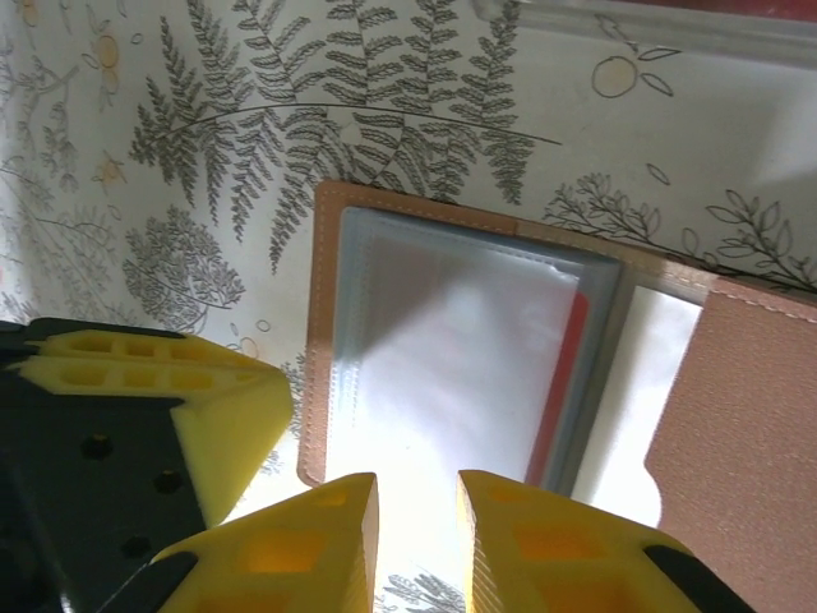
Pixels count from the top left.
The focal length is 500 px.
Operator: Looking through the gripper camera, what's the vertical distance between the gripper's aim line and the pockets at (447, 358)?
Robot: 1.0 centimetres up
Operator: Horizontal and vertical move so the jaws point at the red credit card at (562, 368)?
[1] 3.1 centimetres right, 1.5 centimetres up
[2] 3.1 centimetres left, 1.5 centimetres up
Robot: 1
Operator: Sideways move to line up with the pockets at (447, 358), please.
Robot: 0.7 centimetres right
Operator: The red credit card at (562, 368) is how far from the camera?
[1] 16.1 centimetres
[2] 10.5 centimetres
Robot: 2
